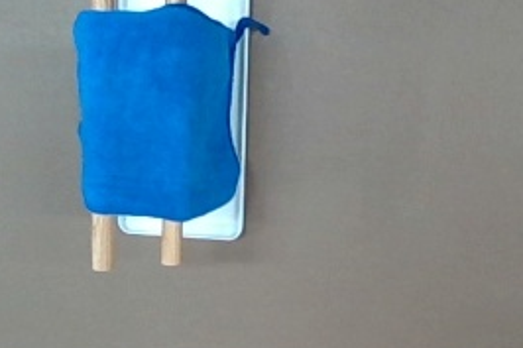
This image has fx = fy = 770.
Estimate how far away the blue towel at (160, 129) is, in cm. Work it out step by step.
Actual size ~ 14.3 cm
Edge pixels: (152, 214), (173, 5)
Size in pixels = sqrt((173 - 152)**2 + (214 - 5)**2) = 210 px
Distance from the camera = focal length * actual size / size in pixels = 770 * 14.3 / 210 = 52.4 cm
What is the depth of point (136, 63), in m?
0.504
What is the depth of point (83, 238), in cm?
65.9
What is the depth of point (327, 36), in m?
0.615
